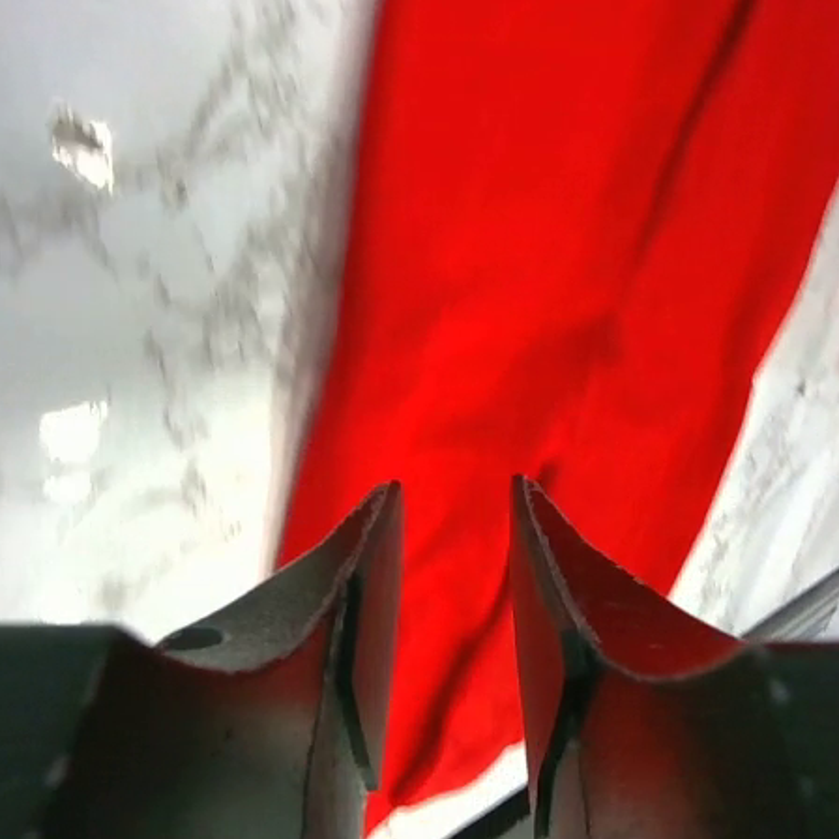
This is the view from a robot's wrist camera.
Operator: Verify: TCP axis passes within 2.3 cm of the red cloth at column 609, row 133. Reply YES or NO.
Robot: NO
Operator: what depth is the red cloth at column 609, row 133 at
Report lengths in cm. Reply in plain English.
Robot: 20.1 cm.
